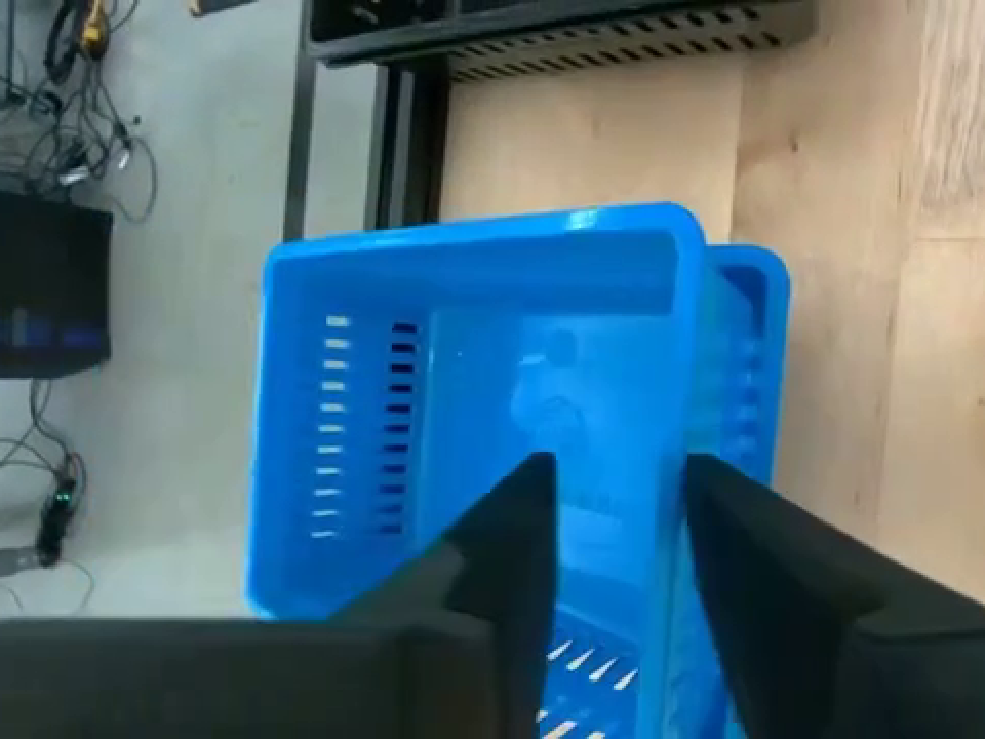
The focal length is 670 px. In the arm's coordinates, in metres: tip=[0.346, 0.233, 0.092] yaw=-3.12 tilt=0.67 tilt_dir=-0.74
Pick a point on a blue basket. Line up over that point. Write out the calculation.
Blue basket: pixel (477, 341)
Going straight down, the gripper lands at: (762, 469)
Gap right in the picture ≈ -0.089 m
Gap up in the picture ≈ 0.041 m
Picture right, in the arm's axes = (cos(yaw), sin(yaw)) = (cos(-3.12), sin(-3.12)) = (-1.000, -0.022)
Picture up, in the arm's axes = (-sin(yaw), cos(yaw)) = (0.022, -1.000)
Move = gap right * picture right + gap up * picture up = -0.089 * (-1.000, -0.022) + 0.041 * (0.022, -1.000) = (0.090, -0.039) m
Goal = tip + move = (0.346, 0.233) + (0.090, -0.039) = (0.436, 0.194) m
Distance to move = sqrt(0.090^2 + (-0.039)^2) = 0.098 m
Lined up before moving (within 0.02 m)? 0.098 >= 0.02, so no
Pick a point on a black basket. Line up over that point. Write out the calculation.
Black basket: pixel (499, 37)
Going straight down, the gripper lands at: (762, 469)
Gap right in the picture ≈ -0.053 m
Gap up in the picture ≈ 0.116 m
Picture right, in the arm's axes = (cos(yaw), sin(yaw)) = (cos(-3.12), sin(-3.12)) = (-1.000, -0.022)
Picture up, in the arm's axes = (-sin(yaw), cos(yaw)) = (0.022, -1.000)
Move = gap right * picture right + gap up * picture up = -0.053 * (-1.000, -0.022) + 0.116 * (0.022, -1.000) = (0.056, -0.115) m
Goal = tip + move = (0.346, 0.233) + (0.056, -0.115) = (0.402, 0.118) m
Distance to move = sqrt(0.056^2 + (-0.115)^2) = 0.128 m
Lined up before moving (within 0.02 m)? 0.128 >= 0.02, so no
